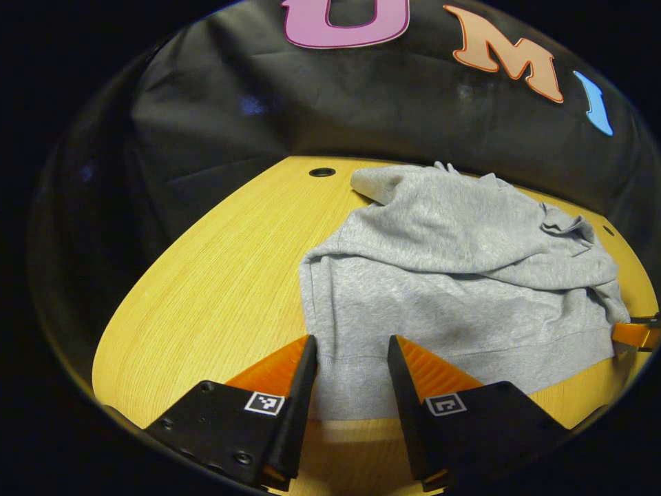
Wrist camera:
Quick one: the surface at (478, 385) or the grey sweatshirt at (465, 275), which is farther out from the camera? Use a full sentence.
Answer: Of the grey sweatshirt at (465, 275) and the surface at (478, 385), the more distant from the viewpoint is the grey sweatshirt at (465, 275).
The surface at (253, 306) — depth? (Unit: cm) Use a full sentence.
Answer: Measured from the camera, the surface at (253, 306) is 18 centimetres away.
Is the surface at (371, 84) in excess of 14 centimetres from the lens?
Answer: Yes.
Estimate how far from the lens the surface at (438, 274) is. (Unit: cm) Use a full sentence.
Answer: The depth of the surface at (438, 274) is 18 centimetres.
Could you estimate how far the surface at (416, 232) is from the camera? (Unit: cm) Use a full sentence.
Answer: From the lens, the surface at (416, 232) is about 19 centimetres away.
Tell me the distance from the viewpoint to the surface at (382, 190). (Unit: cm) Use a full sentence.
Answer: The camera sees the surface at (382, 190) at a depth of 24 centimetres.
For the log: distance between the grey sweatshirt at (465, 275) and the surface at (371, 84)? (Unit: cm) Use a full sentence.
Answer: The segment joining the grey sweatshirt at (465, 275) and the surface at (371, 84) has a length of 45 centimetres.
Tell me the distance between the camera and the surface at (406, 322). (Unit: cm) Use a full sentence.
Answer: From where the picture was taken, the surface at (406, 322) is about 15 centimetres away.
